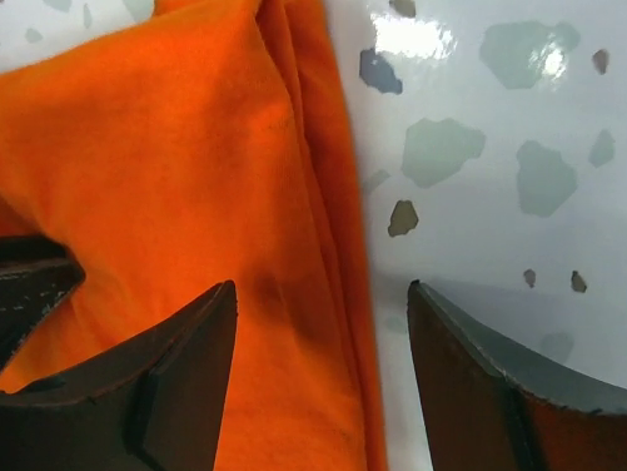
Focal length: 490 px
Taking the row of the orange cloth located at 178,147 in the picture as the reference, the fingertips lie below it.
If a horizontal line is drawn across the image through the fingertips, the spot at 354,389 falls below it.
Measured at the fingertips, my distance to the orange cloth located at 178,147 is 60 millimeters.
